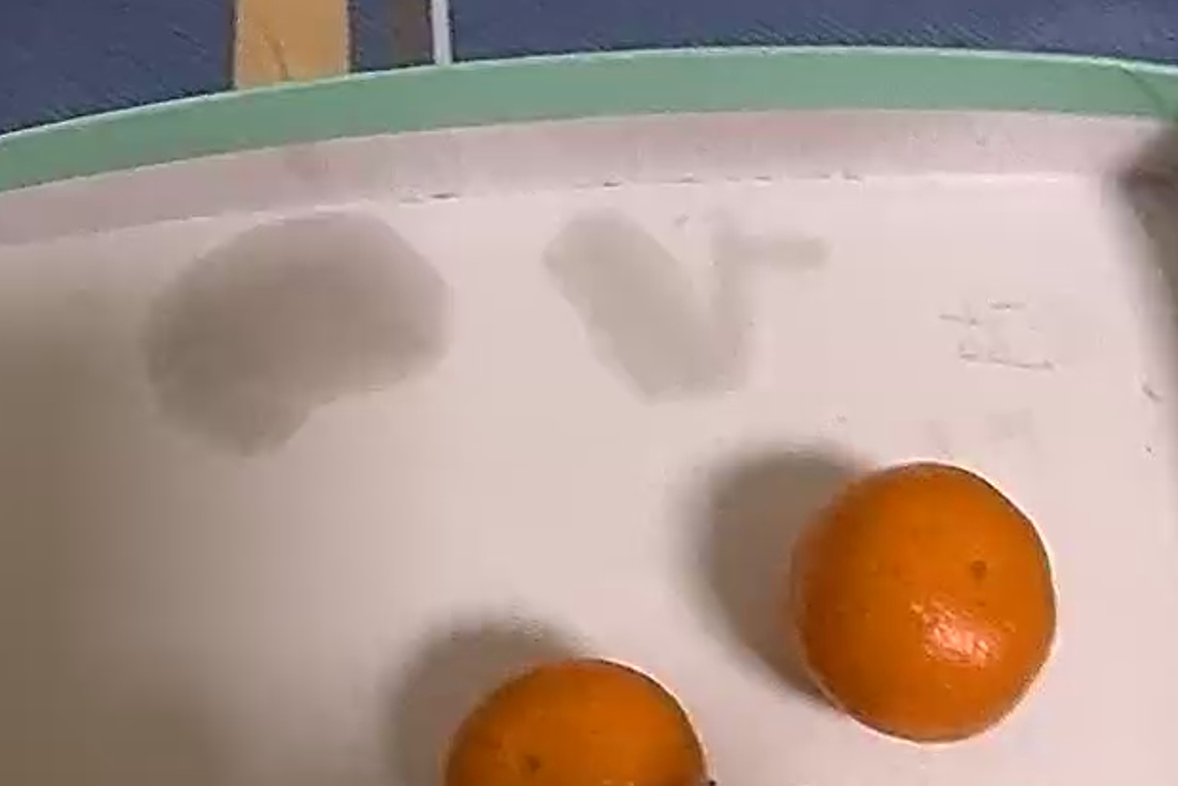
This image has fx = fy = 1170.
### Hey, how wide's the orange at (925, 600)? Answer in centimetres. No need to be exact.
Probably around 4 cm.

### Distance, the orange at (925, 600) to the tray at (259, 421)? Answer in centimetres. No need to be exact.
Just about 12 cm.

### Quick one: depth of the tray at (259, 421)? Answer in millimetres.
About 198 mm.

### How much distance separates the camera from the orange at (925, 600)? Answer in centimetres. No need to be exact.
It's 15 cm away.

